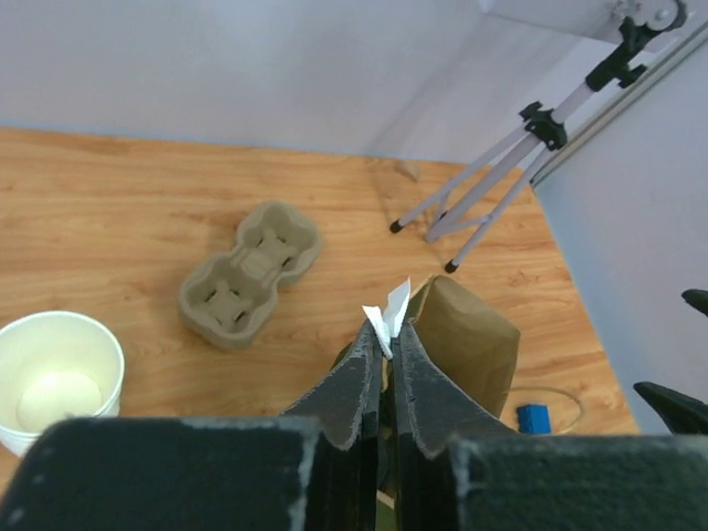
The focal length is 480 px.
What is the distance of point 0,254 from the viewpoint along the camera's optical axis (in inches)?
23.03

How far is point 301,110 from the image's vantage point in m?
0.757

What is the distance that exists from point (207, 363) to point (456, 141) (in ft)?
2.036

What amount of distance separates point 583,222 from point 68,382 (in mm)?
968

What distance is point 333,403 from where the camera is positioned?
0.082m

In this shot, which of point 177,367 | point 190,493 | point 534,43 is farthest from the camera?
point 534,43

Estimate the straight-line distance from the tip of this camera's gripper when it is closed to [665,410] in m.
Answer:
0.283

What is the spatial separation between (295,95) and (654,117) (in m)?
0.674

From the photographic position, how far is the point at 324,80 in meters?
0.714

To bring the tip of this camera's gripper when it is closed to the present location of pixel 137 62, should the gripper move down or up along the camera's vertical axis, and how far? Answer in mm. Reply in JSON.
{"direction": "up", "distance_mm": 272}

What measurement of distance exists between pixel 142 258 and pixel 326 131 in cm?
36.1

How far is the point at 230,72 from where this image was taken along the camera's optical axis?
66.4 centimetres

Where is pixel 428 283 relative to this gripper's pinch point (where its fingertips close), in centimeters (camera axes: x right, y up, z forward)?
(6.5, 0.0, 32.7)

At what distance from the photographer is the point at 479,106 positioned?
2.787ft

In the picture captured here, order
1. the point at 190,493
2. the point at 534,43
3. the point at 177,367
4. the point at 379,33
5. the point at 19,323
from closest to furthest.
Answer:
the point at 190,493, the point at 19,323, the point at 177,367, the point at 379,33, the point at 534,43

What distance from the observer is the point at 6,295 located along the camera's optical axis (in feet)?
1.861

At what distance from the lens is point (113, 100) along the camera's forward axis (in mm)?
662

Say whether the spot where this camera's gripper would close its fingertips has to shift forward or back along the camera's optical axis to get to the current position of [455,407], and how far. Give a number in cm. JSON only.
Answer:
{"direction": "back", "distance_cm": 6.9}

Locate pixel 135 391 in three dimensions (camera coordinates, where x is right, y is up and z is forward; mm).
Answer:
(-252, -146, 572)

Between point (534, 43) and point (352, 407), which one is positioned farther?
point (534, 43)

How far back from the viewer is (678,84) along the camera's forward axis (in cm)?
82.5

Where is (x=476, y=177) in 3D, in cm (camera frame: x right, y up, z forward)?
(26.0, 18.6, 99.7)

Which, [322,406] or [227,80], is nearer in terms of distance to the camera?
[322,406]

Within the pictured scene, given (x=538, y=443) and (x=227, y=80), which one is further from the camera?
(x=227, y=80)

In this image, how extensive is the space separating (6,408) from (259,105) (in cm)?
50.9

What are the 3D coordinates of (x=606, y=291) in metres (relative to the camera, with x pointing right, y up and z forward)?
(0.535, -0.055, 0.968)

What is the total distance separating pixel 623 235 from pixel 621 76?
493 mm
